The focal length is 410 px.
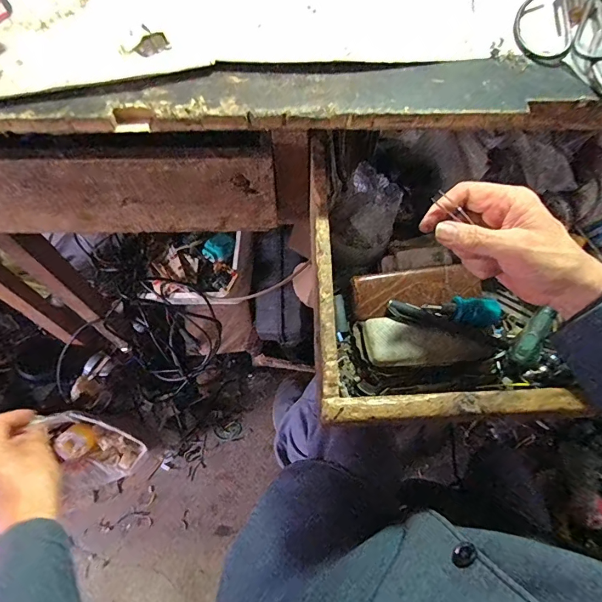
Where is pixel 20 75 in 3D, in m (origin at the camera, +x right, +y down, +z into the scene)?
(-0.248, -0.199, 0.367)

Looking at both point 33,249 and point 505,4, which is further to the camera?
point 33,249

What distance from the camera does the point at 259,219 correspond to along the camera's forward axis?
0.53 metres

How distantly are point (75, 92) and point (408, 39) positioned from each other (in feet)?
1.01

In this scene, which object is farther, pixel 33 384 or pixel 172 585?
pixel 33 384

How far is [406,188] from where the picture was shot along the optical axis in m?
0.49

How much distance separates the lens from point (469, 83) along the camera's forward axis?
377 mm

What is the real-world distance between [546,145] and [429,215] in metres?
0.21

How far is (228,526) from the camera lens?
92.7cm

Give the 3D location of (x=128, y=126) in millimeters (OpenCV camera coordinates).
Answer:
(-153, -155, 367)

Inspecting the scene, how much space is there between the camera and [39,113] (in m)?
0.36

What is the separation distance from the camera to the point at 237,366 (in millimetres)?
1038

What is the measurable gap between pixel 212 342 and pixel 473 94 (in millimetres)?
704

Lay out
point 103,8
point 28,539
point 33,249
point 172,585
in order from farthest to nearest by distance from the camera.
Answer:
1. point 172,585
2. point 33,249
3. point 103,8
4. point 28,539

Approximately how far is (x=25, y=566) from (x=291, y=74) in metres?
0.48

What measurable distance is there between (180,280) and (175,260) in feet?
0.15

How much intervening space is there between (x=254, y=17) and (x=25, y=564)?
0.54 meters

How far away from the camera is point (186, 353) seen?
0.91 metres

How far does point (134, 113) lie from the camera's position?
0.36 m

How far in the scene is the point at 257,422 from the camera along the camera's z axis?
41.22 inches

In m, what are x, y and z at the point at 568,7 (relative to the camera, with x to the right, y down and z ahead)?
(0.262, -0.287, 0.404)

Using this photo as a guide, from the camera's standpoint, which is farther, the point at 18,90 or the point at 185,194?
the point at 185,194

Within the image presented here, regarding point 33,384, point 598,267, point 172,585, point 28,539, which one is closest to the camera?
point 598,267
